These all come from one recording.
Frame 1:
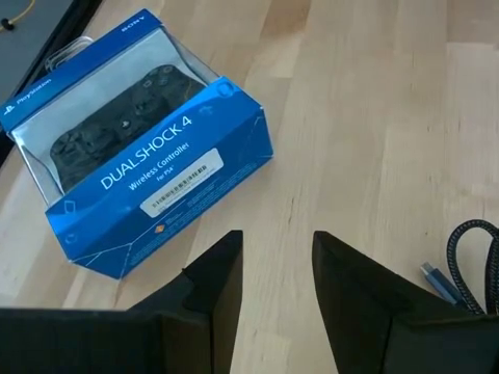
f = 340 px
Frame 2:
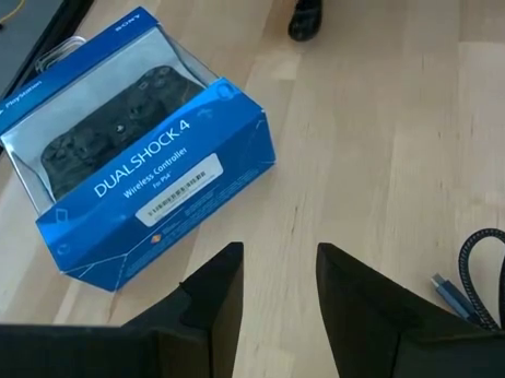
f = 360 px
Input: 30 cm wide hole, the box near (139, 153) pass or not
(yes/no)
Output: Yes.
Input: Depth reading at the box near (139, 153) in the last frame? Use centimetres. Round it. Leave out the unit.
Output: 25
